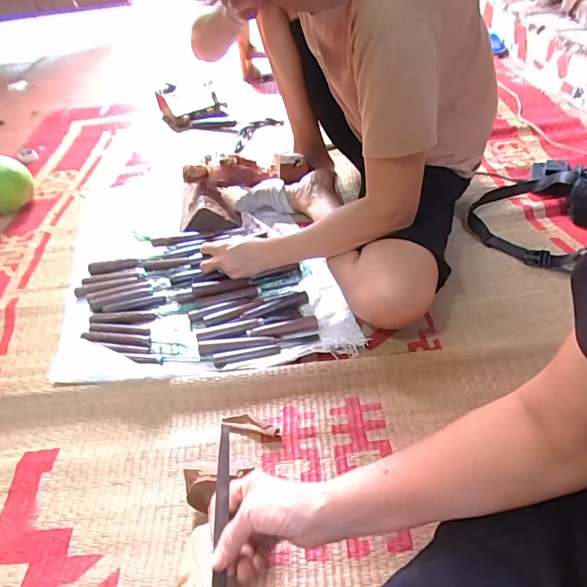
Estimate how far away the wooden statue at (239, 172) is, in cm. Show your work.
Opposite edges: (182, 172), (311, 170)
True span ≈ 27.5 cm
Span in pixels = √((311 - 182)² + (172 - 170)²) = 129 px
Focal length ≈ 440 px
Distance from the camera = focal length × true span / span in pixels = 440 × 27.5 / 129 = 93.8 cm
